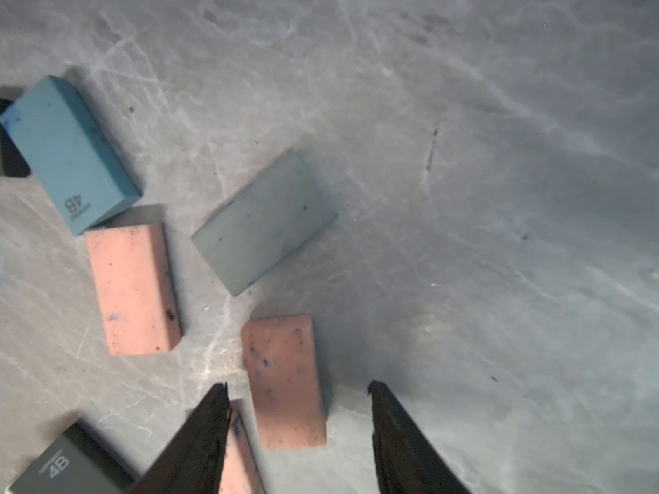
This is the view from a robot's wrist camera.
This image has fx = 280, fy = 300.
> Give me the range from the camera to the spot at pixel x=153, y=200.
I'd say 9.6 centimetres.
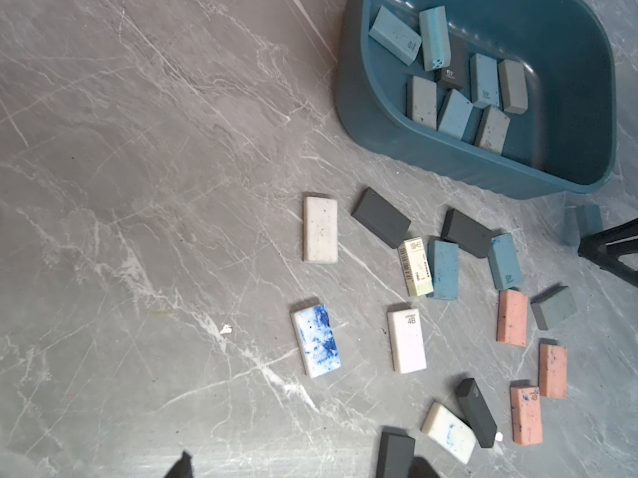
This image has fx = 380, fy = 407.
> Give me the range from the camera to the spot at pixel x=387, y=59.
I'd say 33.4 centimetres.
